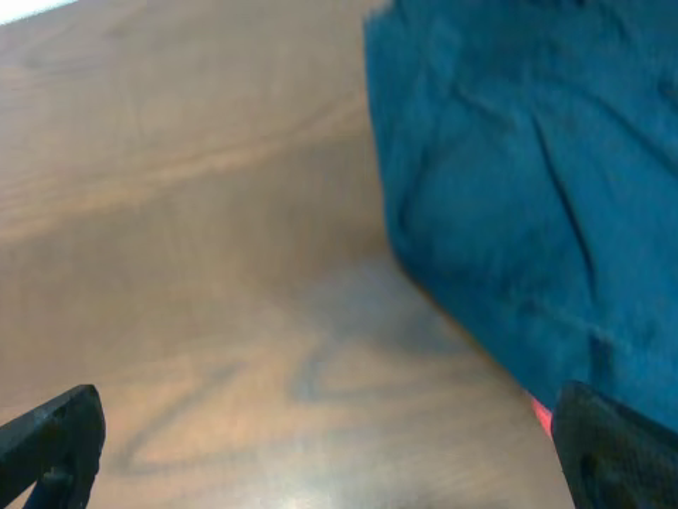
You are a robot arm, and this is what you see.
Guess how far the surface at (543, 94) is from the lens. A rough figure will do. 364 millimetres
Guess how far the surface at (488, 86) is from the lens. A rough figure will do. 395 millimetres
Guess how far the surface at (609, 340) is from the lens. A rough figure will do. 296 millimetres
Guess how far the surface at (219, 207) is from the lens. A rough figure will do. 405 millimetres
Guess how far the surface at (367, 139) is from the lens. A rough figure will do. 416 millimetres
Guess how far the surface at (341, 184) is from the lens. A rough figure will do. 400 millimetres
